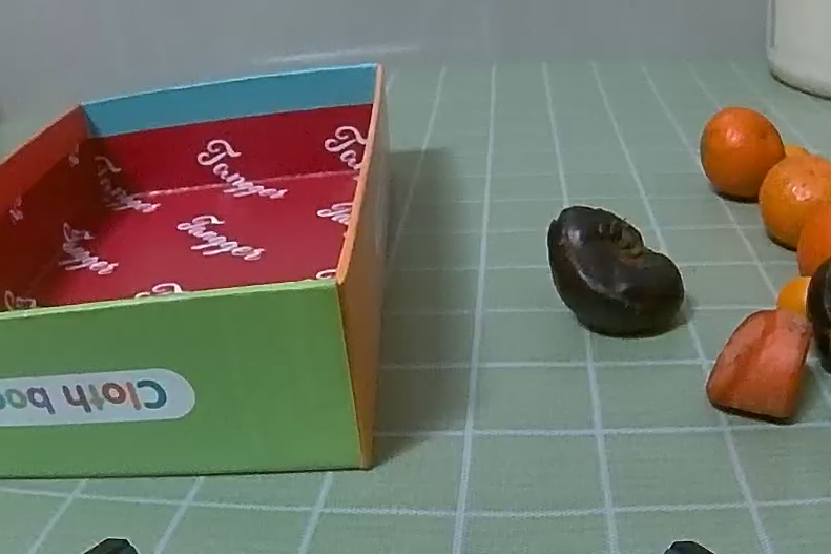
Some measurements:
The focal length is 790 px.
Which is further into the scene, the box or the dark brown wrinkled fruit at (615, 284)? the dark brown wrinkled fruit
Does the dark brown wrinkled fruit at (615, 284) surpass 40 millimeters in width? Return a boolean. true
